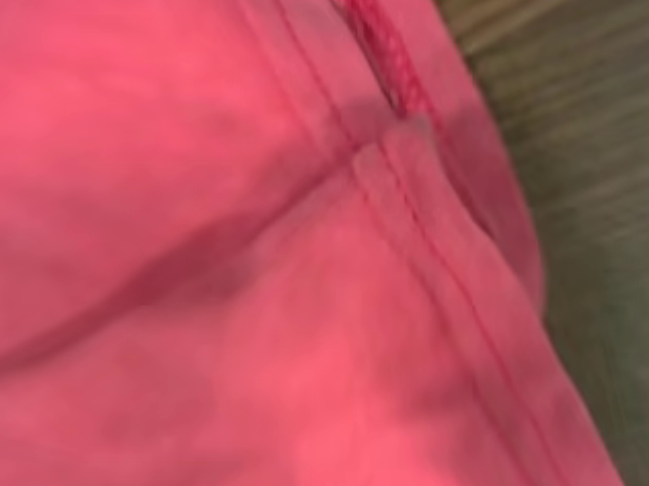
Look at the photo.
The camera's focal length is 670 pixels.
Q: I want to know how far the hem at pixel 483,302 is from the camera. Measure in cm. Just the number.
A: 12
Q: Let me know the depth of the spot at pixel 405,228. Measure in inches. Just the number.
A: 5
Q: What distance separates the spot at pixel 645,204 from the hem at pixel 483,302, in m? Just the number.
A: 0.03
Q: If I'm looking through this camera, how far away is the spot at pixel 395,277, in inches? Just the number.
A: 5
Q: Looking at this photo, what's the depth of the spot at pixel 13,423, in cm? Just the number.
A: 14
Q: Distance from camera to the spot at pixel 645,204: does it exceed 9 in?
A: no
